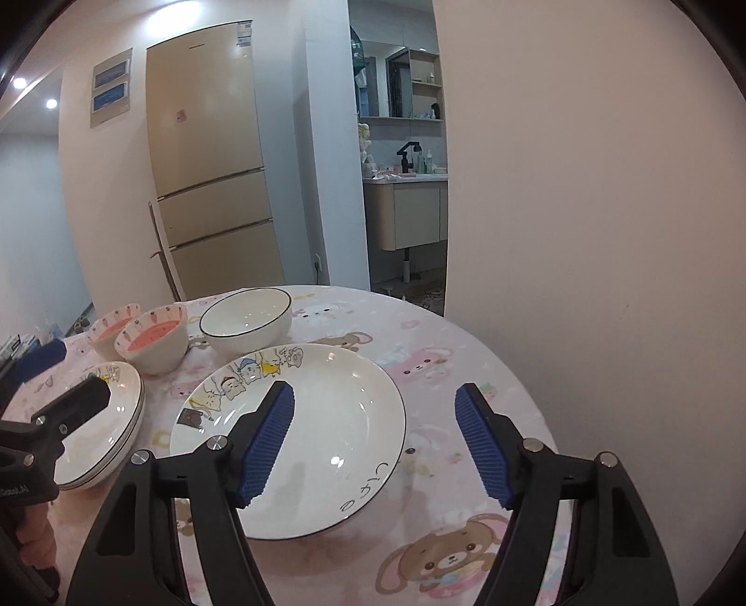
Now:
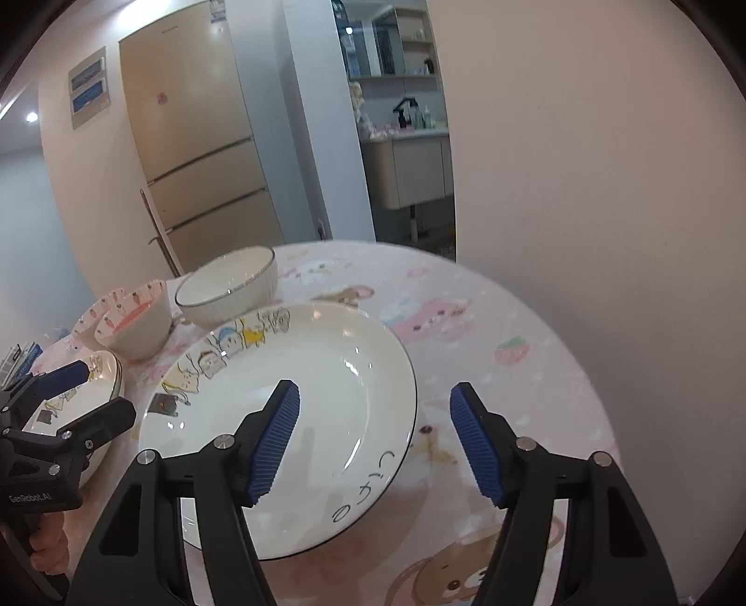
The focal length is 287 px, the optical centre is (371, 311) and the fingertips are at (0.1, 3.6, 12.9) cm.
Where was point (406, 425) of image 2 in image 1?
[397, 444]
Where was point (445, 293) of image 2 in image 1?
[432, 344]
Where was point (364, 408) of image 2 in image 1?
[365, 430]
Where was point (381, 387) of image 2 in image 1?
[377, 415]
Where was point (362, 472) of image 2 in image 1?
[362, 477]
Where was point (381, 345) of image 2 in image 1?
[378, 383]
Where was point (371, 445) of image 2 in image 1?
[369, 458]
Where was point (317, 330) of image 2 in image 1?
[325, 368]
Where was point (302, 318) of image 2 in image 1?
[314, 357]
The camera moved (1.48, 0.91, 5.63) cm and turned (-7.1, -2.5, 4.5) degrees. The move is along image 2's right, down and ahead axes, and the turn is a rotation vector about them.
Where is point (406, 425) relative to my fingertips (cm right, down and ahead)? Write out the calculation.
In image 1: (397, 444)
Lens distortion: too large to triangulate
Depth by eye ≈ 13.6 cm
Right of the camera ≈ 1.8 cm
Down from the camera ≈ 5.8 cm
From the fingertips = (right, down, depth) - fingertips = (1.8, 5.8, 13.6) - (0.1, 3.6, 12.9) = (1.7, 2.2, 0.7) cm
If I closed now, would that point be between the fingertips? no
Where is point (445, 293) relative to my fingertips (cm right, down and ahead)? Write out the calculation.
In image 1: (432, 344)
Lens distortion: too large to triangulate
Depth by eye ≈ 27.6 cm
Right of the camera ≈ 7.3 cm
Down from the camera ≈ -1.7 cm
From the fingertips = (right, down, depth) - fingertips = (7.3, -1.7, 27.6) - (0.1, 3.6, 12.9) = (7.2, -5.3, 14.7) cm
If I closed now, would that point be between the fingertips? no
